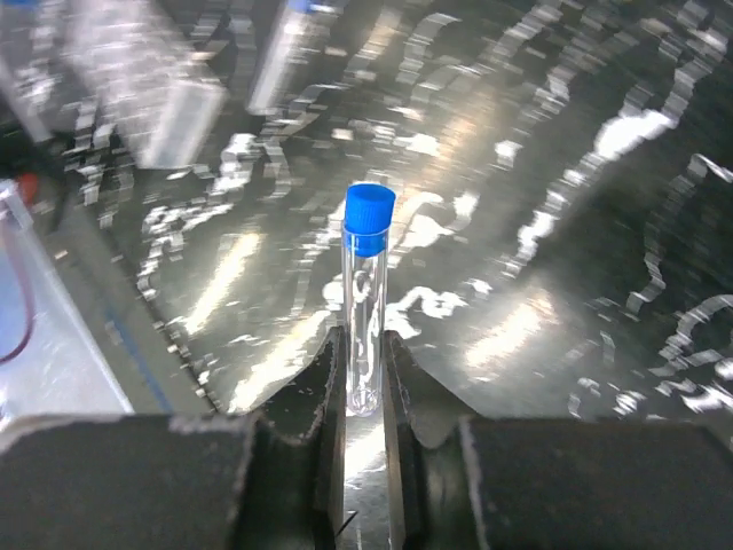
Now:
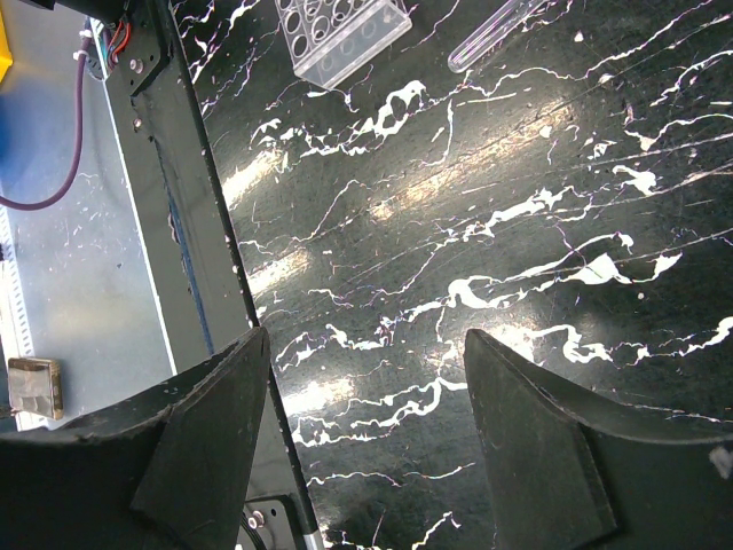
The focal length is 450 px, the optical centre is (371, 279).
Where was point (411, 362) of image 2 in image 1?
hidden
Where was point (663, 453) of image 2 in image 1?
on the gripper
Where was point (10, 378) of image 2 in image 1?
hidden
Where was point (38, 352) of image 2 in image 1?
hidden
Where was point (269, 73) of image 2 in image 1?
[138, 172]
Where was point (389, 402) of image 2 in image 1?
hidden
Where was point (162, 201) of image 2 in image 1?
[99, 314]
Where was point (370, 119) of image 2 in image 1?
[220, 179]
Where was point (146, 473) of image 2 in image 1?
on the gripper
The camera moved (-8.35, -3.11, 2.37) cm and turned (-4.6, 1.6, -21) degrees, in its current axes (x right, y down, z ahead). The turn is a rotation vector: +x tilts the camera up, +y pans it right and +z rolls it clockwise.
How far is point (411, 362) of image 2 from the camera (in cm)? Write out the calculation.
Match in image 1: hidden, so can't triangulate
Estimated depth ~ 29.5 cm
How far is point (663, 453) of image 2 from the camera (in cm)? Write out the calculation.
Match in image 1: it moves with the camera, so can't triangulate
Estimated depth ~ 4.7 cm
